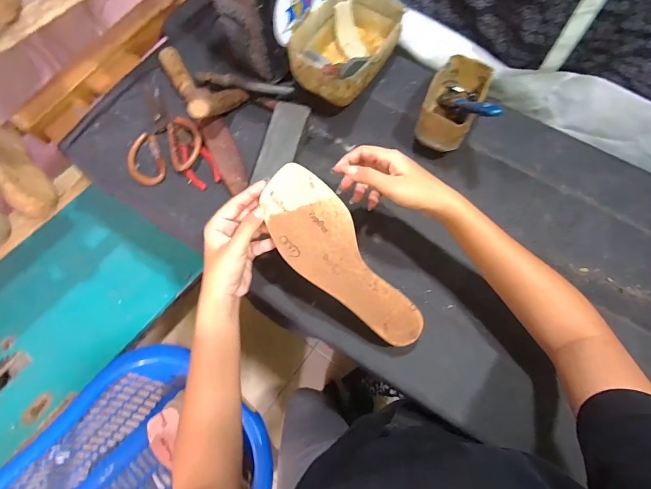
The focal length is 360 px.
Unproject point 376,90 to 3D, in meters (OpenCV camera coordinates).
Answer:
(0.085, -0.252, 0.594)

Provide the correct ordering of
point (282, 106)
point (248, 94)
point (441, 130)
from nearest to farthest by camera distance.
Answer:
point (441, 130)
point (282, 106)
point (248, 94)

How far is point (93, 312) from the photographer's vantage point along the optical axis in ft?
2.356

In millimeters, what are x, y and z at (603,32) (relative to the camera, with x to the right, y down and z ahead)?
(450, -342, 572)

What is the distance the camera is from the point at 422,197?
36.6 cm

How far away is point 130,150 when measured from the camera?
557mm

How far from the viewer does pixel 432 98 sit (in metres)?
0.559

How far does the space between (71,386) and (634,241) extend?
98.3cm

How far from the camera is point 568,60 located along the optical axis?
626 mm

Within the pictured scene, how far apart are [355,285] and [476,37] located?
0.575 meters

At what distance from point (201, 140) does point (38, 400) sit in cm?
59.5

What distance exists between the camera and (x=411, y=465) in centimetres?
28.4

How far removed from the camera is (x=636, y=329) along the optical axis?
17.22 inches

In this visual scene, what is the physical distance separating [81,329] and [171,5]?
2.075ft

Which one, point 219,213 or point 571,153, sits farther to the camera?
point 571,153

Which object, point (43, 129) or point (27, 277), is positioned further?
point (27, 277)

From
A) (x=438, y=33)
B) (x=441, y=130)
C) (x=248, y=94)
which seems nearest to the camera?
(x=441, y=130)

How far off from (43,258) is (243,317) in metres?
0.577

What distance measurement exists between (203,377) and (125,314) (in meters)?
0.441

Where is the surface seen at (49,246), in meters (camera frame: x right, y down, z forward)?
(-0.614, 0.005, 0.818)

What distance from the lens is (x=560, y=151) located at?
1.757 ft

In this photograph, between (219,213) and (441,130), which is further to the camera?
(441,130)

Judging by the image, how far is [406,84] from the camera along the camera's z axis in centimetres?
61.1
